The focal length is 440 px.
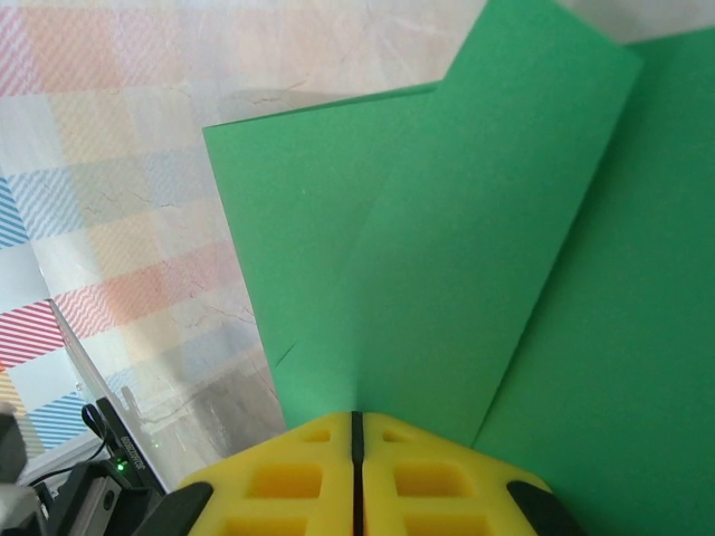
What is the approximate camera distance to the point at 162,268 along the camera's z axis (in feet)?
0.538

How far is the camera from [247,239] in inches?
4.00

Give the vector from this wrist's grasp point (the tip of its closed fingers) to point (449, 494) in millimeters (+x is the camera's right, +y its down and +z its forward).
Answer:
(14, 1, -23)

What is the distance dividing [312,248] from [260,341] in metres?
0.041

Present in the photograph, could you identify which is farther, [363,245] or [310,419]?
[310,419]

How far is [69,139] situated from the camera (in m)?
0.203

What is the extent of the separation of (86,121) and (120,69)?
0.057 m

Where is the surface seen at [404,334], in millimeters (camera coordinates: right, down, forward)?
(9, 11, 72)

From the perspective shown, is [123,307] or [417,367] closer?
[417,367]

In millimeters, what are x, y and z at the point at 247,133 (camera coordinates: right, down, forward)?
(-21, -27, 87)

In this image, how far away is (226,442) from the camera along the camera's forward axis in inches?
7.12

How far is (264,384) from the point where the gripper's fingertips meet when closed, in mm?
46

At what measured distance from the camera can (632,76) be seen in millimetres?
38

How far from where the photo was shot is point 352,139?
0.066 metres

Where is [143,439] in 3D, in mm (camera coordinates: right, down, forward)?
(-174, 142, 363)

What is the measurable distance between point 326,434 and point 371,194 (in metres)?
0.044

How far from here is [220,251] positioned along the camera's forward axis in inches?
4.71

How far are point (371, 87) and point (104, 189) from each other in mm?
166

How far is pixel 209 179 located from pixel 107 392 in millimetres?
427

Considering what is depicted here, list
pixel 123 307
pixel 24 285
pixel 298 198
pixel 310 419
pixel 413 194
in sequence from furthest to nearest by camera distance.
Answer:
pixel 24 285 → pixel 123 307 → pixel 310 419 → pixel 298 198 → pixel 413 194

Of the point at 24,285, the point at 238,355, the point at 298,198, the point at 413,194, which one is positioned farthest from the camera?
the point at 24,285

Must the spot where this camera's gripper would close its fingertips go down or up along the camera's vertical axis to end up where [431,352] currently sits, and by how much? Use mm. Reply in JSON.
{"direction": "up", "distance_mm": 22}

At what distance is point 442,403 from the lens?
7.2 cm

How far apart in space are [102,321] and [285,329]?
26.6cm

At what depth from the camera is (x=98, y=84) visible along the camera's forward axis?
14.7 cm

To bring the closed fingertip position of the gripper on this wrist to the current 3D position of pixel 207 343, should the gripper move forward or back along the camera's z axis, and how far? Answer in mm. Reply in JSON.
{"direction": "forward", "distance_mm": 63}
